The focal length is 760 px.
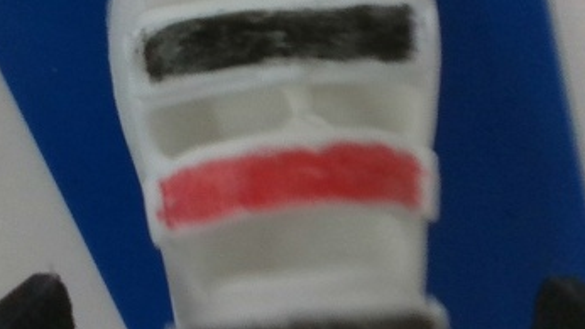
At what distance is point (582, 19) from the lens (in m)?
0.15

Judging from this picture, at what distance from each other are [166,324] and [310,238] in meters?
0.06

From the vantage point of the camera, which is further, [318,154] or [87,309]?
[87,309]

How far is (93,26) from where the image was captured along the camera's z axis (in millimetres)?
139

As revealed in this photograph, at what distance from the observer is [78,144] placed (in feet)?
0.48

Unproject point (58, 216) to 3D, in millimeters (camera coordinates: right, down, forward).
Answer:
(-47, 11, 151)

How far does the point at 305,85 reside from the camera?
0.373 ft

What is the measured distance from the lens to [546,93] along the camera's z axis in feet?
0.50

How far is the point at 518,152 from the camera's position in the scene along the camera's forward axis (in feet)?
0.51

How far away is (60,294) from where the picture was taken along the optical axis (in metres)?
0.11

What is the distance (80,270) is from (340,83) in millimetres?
73

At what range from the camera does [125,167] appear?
0.15 metres

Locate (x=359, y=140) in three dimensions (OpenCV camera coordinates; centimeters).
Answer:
(1.0, -0.4, 11.3)

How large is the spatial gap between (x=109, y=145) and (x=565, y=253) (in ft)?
0.31

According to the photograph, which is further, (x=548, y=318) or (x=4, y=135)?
(x=4, y=135)

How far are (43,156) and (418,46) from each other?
0.249ft

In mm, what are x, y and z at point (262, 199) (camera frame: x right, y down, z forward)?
(-4, 5, 112)

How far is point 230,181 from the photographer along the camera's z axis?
0.11m

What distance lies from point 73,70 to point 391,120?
0.205 ft

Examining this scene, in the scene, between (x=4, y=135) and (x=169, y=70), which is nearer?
(x=169, y=70)
